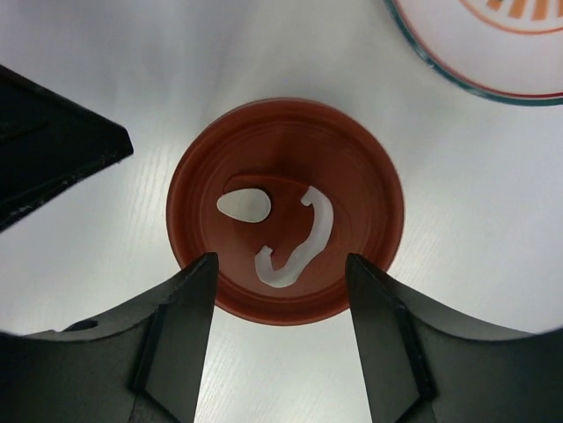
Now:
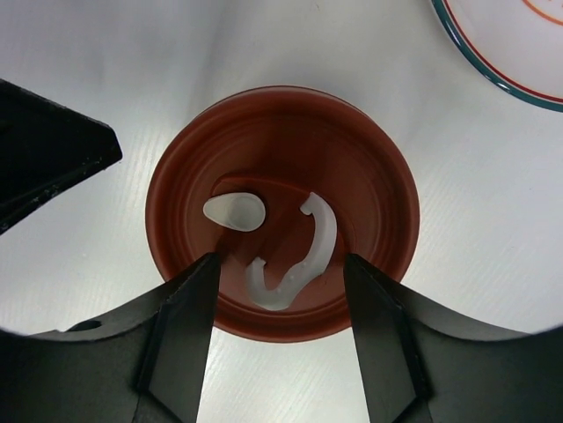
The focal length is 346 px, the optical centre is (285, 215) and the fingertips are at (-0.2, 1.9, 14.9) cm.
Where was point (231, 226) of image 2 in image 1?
[241, 218]
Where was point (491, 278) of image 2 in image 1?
[472, 264]
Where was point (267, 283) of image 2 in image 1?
[274, 265]
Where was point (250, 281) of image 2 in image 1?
[259, 265]
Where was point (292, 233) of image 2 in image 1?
[294, 221]
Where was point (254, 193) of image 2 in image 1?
[261, 188]
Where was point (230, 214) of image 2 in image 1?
[240, 208]
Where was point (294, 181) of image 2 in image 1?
[295, 178]
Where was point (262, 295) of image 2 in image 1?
[270, 275]
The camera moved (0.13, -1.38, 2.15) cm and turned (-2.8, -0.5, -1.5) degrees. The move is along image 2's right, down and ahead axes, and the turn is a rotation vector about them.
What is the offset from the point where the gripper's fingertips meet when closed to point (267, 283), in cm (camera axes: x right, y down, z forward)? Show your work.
Same point in image 1: (274, 265)
Lens distortion: small
With the camera's turn undone = (274, 265) rotated by (2.8, 0.5, 1.5) degrees = (276, 248)
Shift in y = 248 - 283 = -35 px
Pixels from centre = 248 - 215 = 33 px
Depth = (focal length × move down - pixels from centre × move ahead) / shift = (346 × (-1.38) - 33 × 2.15) / (-35) = (-477.48 - 70.95) / (-35) = -548.43 / (-35) = 15.7 cm
Right of the camera = (x - centre x) × depth / focal length = (267 - 285) × 15.7 / 346 = -0.8 cm
Down from the camera = (y - centre y) × depth / focal length = (283 - 215) × 15.7 / 346 = 3.1 cm
Offset = (right, down, depth) - fingertips = (-0.8, 3.1, 15.7) - (-0.2, 1.9, 14.9) = (-0.6, 1.2, 0.8) cm
Between the fingers? maybe
